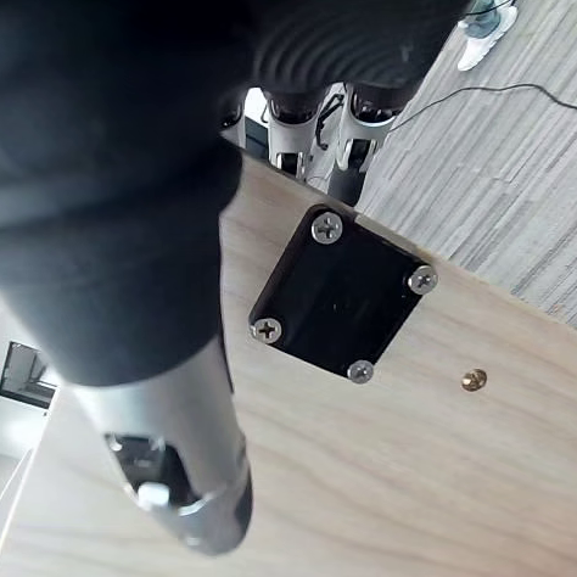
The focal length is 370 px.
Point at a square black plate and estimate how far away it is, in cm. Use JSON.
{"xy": [343, 293], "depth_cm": 11.0}
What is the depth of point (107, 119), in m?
0.040
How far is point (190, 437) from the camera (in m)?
0.063
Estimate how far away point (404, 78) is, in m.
0.067
